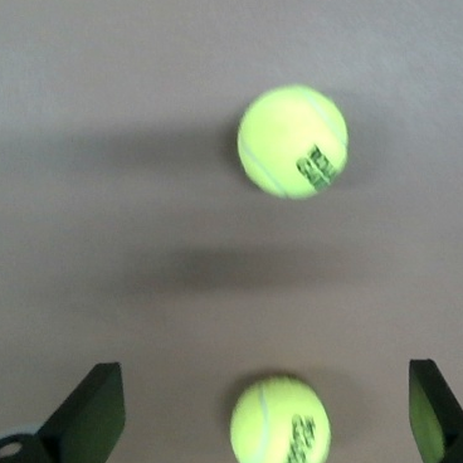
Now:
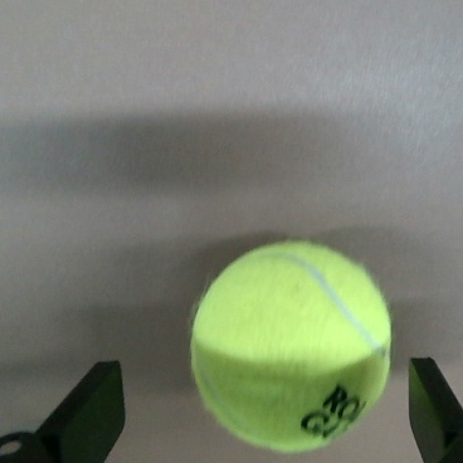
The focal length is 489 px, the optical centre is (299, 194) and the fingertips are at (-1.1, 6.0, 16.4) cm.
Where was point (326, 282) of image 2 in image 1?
[308, 99]
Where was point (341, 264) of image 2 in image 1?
[318, 96]
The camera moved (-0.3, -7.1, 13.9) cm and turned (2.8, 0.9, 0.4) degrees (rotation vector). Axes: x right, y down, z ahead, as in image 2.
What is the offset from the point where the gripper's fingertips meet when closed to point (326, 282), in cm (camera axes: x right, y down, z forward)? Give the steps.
Same point in image 1: (308, 99)
Lens distortion: small
Without the rotation = (308, 99) rotated by (-2.8, -0.9, -0.4) degrees = (300, 124)
Shift in y = 124 − 282 = -158 px
Pixels from centre = 124 − 194 = -70 px
Depth = (focal length × move down − pixels from centre × move ahead) / shift = (489 × (-7.1) − (-70) × 13.9) / (-158) = (-3471.9 − (-973)) / (-158) = -2498.9 / (-158) = 15.8 cm
Right of the camera = (x − centre x) × depth / focal length = (326 − 299) × 15.8 / 489 = 0.9 cm
Down from the camera = (y − centre y) × depth / focal length = (282 − 194) × 15.8 / 489 = 2.8 cm
Offset = (right, down, depth) − fingertips = (0.9, 2.8, 15.8) − (-1.1, 6.0, 16.4) = (2.0, -3.2, -0.6) cm
Between the fingers? no
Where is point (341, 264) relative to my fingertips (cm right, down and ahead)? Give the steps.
Same point in image 1: (318, 96)
Lens distortion: small
Without the rotation = (318, 96) rotated by (-2.8, -0.9, -0.4) degrees = (310, 121)
Shift in y = 121 − 264 = -143 px
Pixels from centre = 121 − 194 = -73 px
Depth = (focal length × move down − pixels from centre × move ahead) / shift = (489 × (-7.1) − (-73) × 13.9) / (-143) = (-3471.9 − (-1014.7)) / (-143) = -2457.2 / (-143) = 17.2 cm
Right of the camera = (x − centre x) × depth / focal length = (341 − 299) × 17.2 / 489 = 1.5 cm
Down from the camera = (y − centre y) × depth / focal length = (264 − 194) × 17.2 / 489 = 2.5 cm
Offset = (right, down, depth) − fingertips = (1.5, 2.5, 17.2) − (-1.1, 6.0, 16.4) = (2.6, -3.5, 0.8) cm
Between the fingers? no
